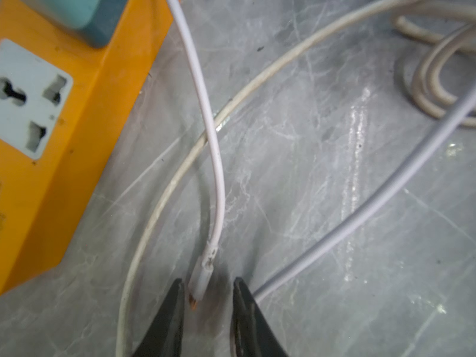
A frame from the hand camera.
Prompt: Packing a shelf left to right in the order shown in the photo, does the charging plug seen at (201, 278) go in before or after the orange power strip seen at (23, 191)?
A) after
B) before
Response: A) after

Prompt: If the wrist turned the camera away from the orange power strip seen at (23, 191), would it be turning right or left?
A) right
B) left
Response: A) right

